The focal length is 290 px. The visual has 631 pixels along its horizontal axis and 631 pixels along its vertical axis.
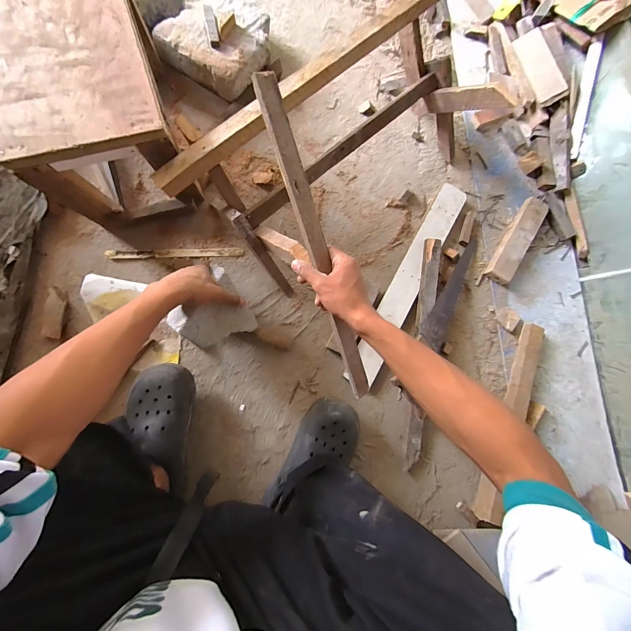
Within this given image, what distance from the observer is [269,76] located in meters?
0.349

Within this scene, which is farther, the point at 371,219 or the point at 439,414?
the point at 371,219

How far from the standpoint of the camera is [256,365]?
1.983ft

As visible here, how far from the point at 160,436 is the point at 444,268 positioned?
665 millimetres

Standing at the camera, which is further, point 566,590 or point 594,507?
point 594,507

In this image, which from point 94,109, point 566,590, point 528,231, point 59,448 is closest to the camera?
point 566,590

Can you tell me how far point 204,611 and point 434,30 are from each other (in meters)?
1.155

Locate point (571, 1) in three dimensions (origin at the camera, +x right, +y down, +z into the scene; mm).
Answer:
(591, -727, 663)

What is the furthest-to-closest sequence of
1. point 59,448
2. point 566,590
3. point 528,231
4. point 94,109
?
point 528,231 → point 94,109 → point 59,448 → point 566,590

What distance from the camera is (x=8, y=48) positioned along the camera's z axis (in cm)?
41.0

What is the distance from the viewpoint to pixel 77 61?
418 millimetres

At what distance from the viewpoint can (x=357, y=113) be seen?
27.17 inches

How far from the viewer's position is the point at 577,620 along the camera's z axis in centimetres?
17.1

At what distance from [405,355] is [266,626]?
0.288 m

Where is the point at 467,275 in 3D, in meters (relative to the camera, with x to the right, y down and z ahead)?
(0.356, -0.095, 0.673)

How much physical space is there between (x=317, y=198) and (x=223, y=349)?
1.291 feet

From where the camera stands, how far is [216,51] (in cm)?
59.9

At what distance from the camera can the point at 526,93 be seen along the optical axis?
69.1cm

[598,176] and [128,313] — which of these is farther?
[598,176]

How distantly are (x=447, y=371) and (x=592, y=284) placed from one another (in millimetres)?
617

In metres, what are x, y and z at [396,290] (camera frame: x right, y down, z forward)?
(0.178, -0.055, 0.629)

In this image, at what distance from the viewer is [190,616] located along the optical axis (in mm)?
225

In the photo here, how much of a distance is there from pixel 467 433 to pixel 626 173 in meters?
0.736
